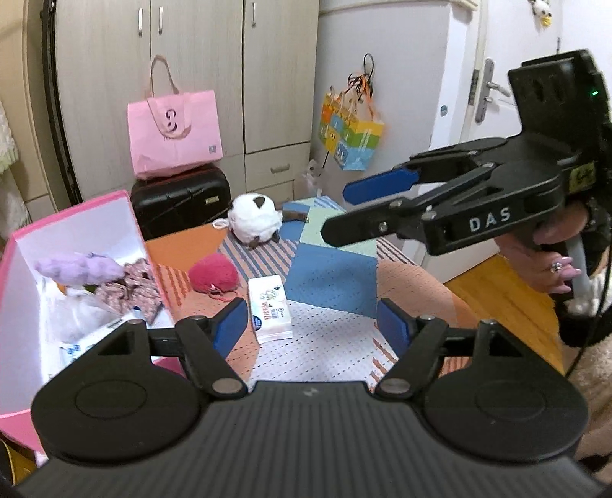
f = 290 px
I'd like the distance from the camera to the white round plush at (x=254, y=222). Maybe 40.7 cm.
Report the depth value at the tissue pack at (x=270, y=308). I'd say 31.5 cm.
Of the two, the patchwork bed cover at (x=333, y=276) and the black suitcase at (x=180, y=201), which is closest to the camera? That would be the patchwork bed cover.
Does the camera see the purple plush at (x=77, y=266) at a greater distance than the pink box at (x=73, y=245)? Nope.
the pink fluffy ball at (x=214, y=274) or the pink tote bag at (x=174, y=138) nearer to camera The pink fluffy ball.
Which is at less depth: the point at (x=92, y=182) or the point at (x=542, y=311)? The point at (x=92, y=182) is the nearer one.
For this image, determine the depth of the point at (x=319, y=288). That's 37.5 cm.
